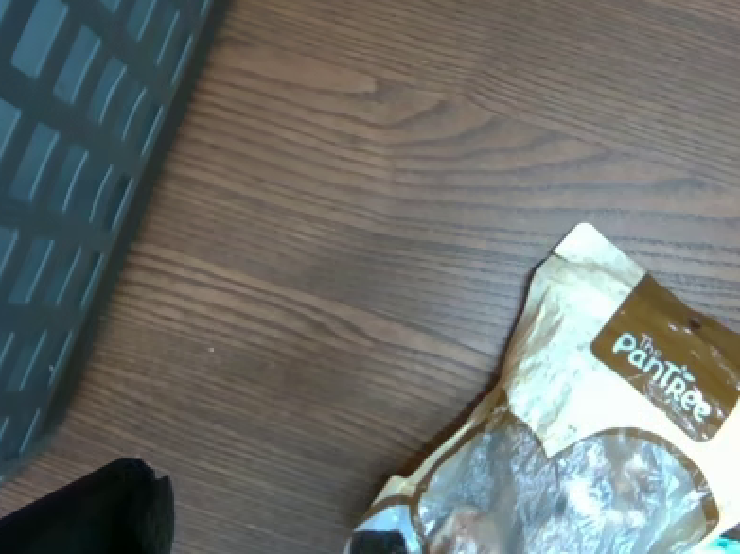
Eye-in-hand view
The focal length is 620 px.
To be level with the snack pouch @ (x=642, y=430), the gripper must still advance 6 inches.
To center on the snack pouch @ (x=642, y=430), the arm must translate right.
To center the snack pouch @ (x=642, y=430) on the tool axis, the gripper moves 3 inches to the right and 5 inches down.
